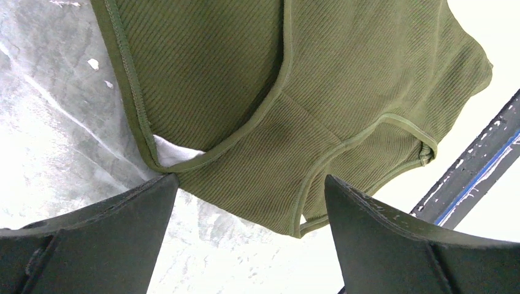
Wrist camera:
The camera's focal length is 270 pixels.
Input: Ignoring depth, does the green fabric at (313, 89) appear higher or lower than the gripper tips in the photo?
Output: In the photo, the green fabric at (313, 89) appears higher than the gripper tips.
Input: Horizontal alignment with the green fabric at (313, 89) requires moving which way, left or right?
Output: It's right for the green fabric at (313, 89).
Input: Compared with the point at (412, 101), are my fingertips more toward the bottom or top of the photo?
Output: The fingertips are closer to the bottom edge than the point at (412, 101).
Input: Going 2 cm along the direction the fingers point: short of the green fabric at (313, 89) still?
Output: Yes
